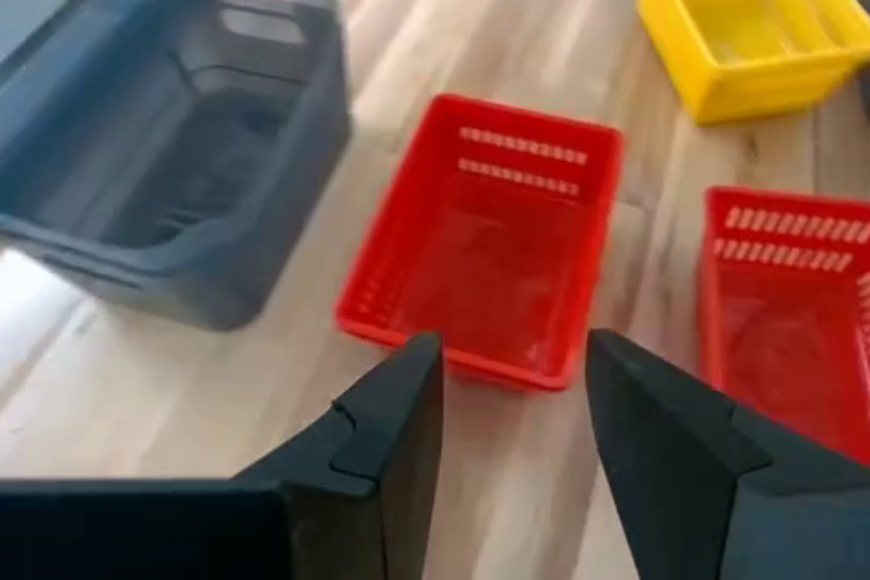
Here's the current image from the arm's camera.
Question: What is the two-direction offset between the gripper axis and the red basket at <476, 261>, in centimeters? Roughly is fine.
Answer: left: 1 cm, down: 7 cm

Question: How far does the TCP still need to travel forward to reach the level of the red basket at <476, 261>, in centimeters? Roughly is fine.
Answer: 23 cm

